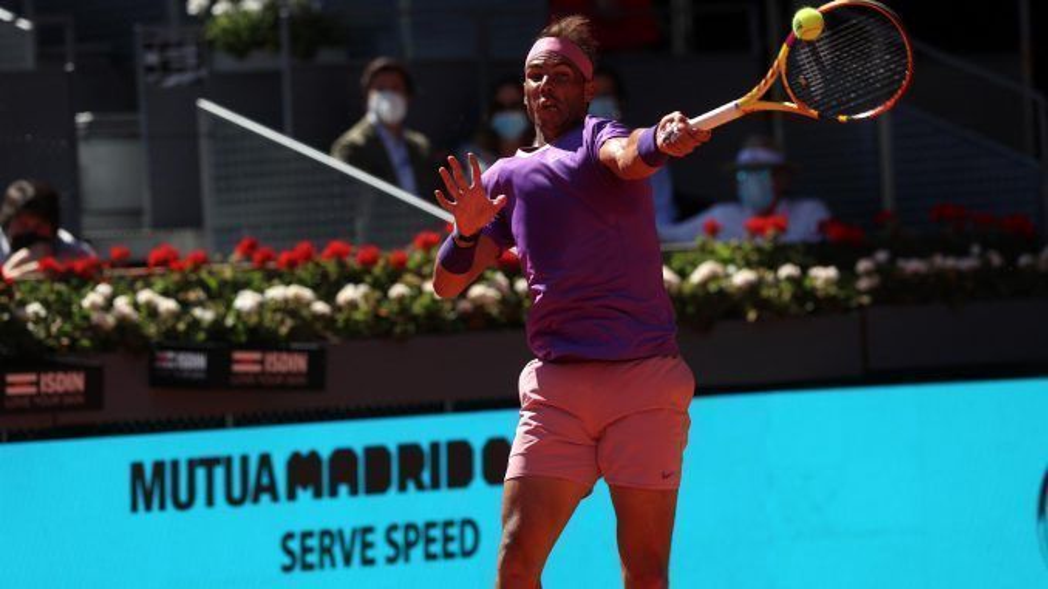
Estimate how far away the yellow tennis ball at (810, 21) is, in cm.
873.4
